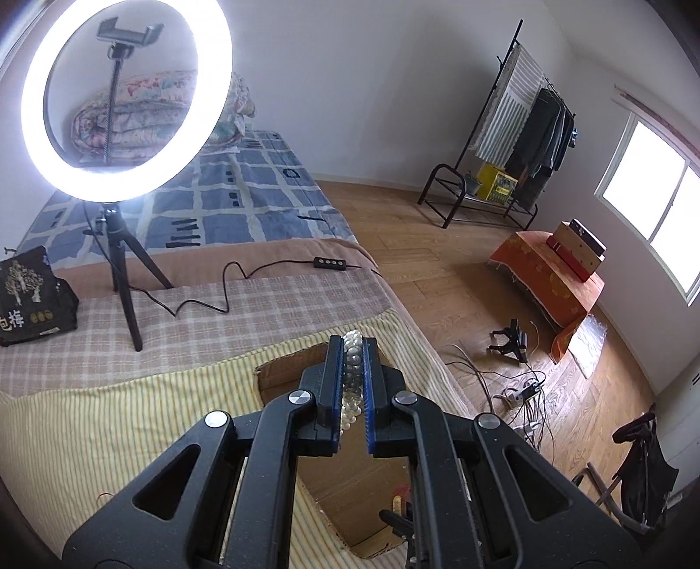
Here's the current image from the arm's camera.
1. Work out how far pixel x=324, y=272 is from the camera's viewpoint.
54.2 cm or so.
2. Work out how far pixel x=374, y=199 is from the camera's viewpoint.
172.4 cm or so.
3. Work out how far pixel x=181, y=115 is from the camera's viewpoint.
68.9 cm or so.
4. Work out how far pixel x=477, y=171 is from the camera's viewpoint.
185.3 cm or so.
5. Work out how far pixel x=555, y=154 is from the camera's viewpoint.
151.3 cm or so.
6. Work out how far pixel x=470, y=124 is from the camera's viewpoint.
178.7 cm or so.
